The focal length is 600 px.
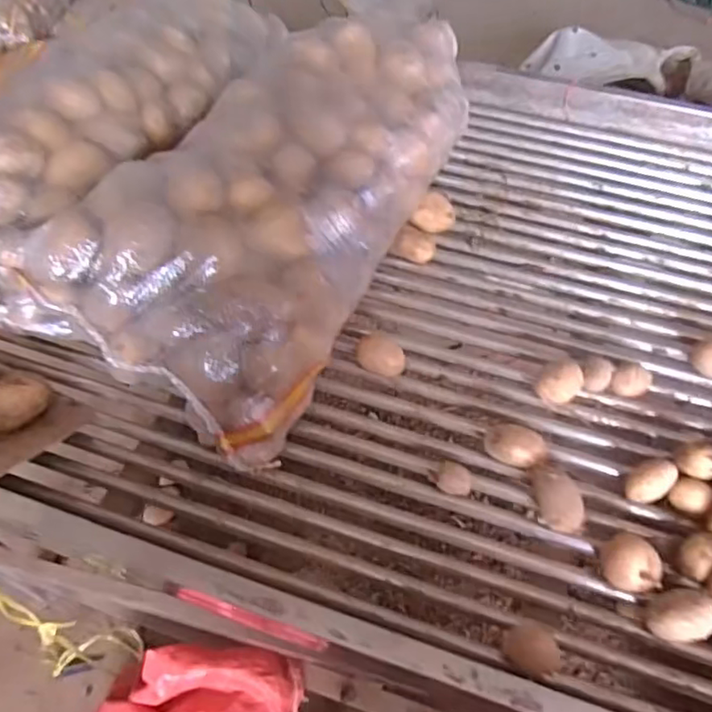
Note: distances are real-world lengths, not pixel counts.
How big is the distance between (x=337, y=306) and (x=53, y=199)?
33.8cm

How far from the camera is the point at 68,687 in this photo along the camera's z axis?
4.340 ft

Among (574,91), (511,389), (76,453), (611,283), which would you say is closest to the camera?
(76,453)

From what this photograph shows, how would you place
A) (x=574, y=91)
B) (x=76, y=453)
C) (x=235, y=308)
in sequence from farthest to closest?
1. (x=574, y=91)
2. (x=76, y=453)
3. (x=235, y=308)

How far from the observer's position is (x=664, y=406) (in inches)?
29.39

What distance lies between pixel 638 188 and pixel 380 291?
19.50 inches

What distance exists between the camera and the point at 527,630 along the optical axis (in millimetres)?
554

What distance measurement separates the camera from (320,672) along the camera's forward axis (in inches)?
39.98

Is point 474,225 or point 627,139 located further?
point 627,139

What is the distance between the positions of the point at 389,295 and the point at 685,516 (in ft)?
1.481

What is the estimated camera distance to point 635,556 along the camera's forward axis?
0.588 m

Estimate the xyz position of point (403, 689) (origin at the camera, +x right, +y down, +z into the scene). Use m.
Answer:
(0.079, 0.556, 0.997)

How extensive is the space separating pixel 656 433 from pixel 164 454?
0.589m

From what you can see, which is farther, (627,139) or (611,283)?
(627,139)

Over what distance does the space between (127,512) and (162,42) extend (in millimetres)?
605

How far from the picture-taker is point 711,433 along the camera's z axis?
0.703 metres

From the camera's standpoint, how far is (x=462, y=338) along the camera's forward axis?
79.5 centimetres

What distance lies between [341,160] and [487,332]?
30.2cm

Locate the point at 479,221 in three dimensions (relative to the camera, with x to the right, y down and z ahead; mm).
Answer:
(191, -208, 917)

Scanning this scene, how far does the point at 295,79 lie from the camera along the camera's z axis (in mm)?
755

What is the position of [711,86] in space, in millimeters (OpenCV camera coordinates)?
(1218, -924, 1998)

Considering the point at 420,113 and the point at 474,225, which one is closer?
the point at 420,113

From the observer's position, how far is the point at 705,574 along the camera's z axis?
23.10 inches
